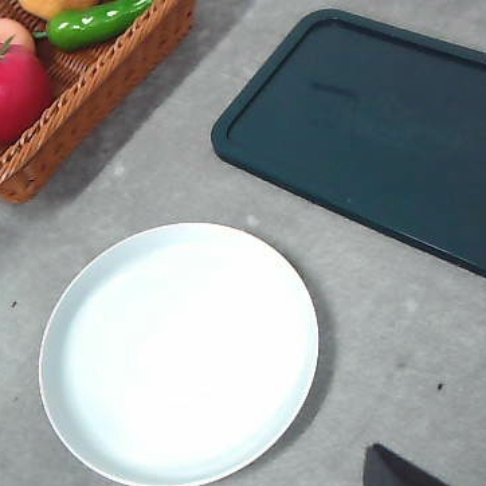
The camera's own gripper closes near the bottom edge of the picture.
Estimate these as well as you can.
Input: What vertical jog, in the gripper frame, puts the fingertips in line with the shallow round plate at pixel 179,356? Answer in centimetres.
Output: Down: 9.6 cm
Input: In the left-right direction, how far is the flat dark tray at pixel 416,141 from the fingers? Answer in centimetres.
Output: Right: 16.8 cm
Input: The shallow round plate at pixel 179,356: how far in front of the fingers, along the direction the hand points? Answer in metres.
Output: 0.263 m
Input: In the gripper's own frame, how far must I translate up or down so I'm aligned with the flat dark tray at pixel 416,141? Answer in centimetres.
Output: Up: 3.4 cm
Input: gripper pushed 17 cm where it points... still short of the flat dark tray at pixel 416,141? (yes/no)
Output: Yes
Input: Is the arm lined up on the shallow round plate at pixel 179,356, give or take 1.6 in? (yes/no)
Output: No
